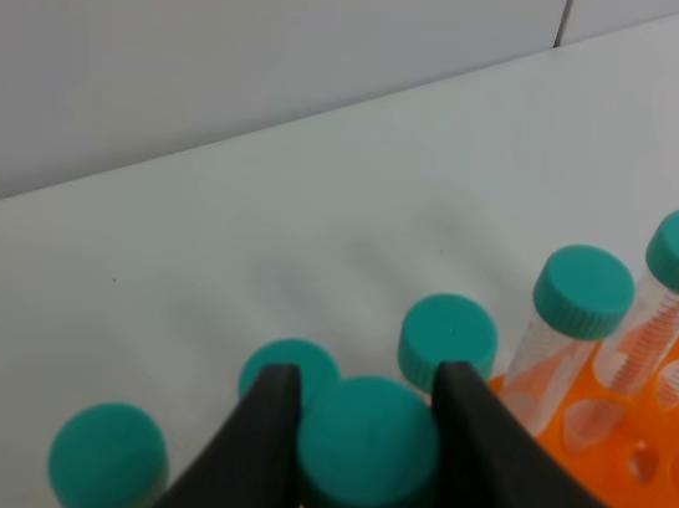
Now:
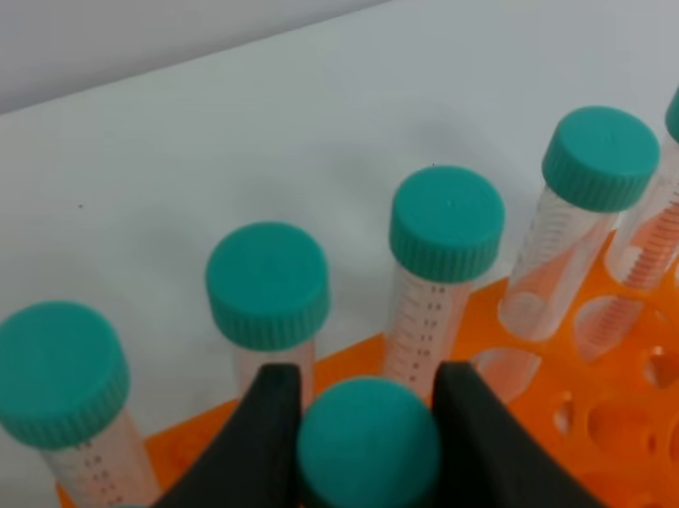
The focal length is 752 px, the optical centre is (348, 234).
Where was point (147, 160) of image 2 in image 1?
[181, 233]
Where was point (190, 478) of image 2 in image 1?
on the gripper
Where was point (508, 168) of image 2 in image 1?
[513, 257]
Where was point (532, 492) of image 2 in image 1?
on the gripper
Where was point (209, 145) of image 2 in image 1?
[238, 222]
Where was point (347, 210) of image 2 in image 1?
[362, 290]
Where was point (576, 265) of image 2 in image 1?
[563, 376]
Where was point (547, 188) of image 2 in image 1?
[536, 313]
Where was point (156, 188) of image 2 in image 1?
[187, 260]
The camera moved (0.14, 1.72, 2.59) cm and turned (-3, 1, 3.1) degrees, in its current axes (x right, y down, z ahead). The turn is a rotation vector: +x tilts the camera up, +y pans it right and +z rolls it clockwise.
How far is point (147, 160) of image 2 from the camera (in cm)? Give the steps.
Match in image 1: (181, 233)
Lens distortion: small
With the camera's turn undone = (181, 233) rotated by (3, -1, -3.1) degrees = (166, 203)
Parallax in y = 203 − 160 = 43 px
Pixels from centre = 203 − 234 = -31 px
Depth = (focal length × move down − pixels from centre × move ahead) / parallax = (752 × 1.72 − (-31) × 2.59) / 43 = (1293.44 − (-80.29)) / 43 = 1373.73 / 43 = 31.9 cm
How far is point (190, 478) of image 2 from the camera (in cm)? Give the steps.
Match in image 1: it moves with the camera, so can't triangulate
Depth ≈ 8.7 cm
